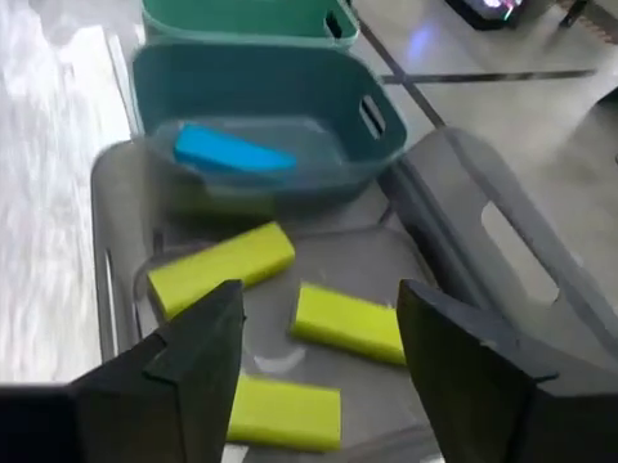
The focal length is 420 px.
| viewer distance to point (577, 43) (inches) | 119 |
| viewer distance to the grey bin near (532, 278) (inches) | 8 |
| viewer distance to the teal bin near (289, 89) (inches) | 12 |
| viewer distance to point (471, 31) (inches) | 106 |
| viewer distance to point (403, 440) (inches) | 8 |
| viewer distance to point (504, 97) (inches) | 91 |
